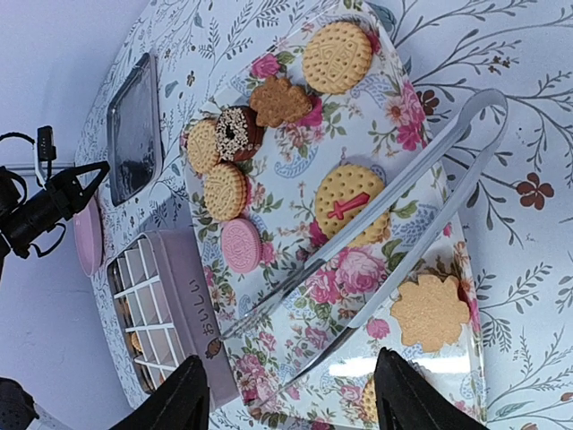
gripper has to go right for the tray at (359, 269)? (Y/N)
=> Y
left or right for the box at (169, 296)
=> The box at (169, 296) is positioned to the gripper's left.
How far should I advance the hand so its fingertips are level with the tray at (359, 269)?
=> In the gripper's forward direction, the gap from the tips to the tray at (359, 269) measures 86 millimetres.
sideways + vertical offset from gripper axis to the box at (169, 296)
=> In the tool frame, pointing the fingers straight at the box at (169, 296) calls for a shift of 101 millimetres to the left and 79 millimetres down.
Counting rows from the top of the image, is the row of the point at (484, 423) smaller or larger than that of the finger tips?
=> The row number is larger for the point at (484, 423).
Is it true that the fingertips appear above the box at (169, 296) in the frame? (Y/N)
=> N.
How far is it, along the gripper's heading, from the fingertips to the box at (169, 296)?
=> The forward offset of the box at (169, 296) from the gripper's fingertips along the gripper's pointing direction is 126 millimetres.
